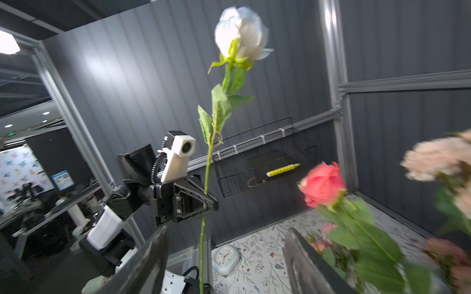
gripper lateral delta to the salmon-pink rose at (321, 185) ... 150 mm to the right
the salmon-pink rose at (321, 185) along-axis distance ahead of gripper ... 139 mm
